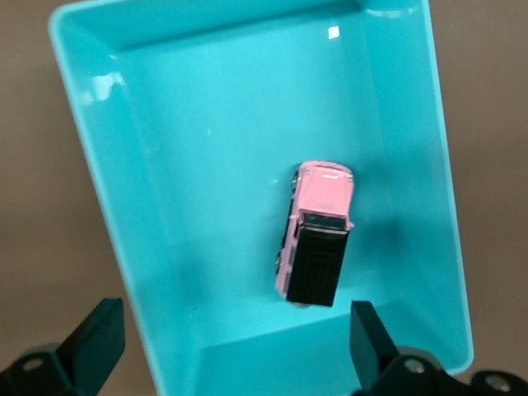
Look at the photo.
In the gripper's forward direction, the gap from the tips to the pink jeep toy at (314, 242) measures 16 centimetres.
In the gripper's frame, the turquoise bin at (218, 81) sits relative to its pointing line, up or down, at 12 centimetres up.
In the gripper's forward direction, the gap from the tips to the turquoise bin at (218, 81) measures 19 centimetres.
